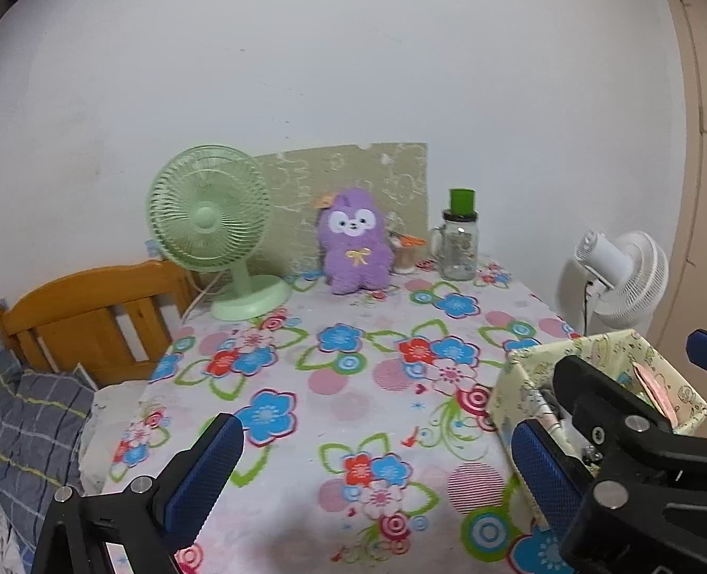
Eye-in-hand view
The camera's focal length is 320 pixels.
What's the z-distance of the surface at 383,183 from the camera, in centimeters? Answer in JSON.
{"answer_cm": 69.3}
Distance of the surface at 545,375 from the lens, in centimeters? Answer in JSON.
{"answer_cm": 28.3}
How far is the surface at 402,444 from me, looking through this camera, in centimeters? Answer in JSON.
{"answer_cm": 30.6}
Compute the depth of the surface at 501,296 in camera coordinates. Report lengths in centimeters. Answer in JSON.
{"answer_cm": 57.0}
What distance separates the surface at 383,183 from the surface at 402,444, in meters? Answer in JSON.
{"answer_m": 0.553}
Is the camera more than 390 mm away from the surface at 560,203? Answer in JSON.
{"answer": true}
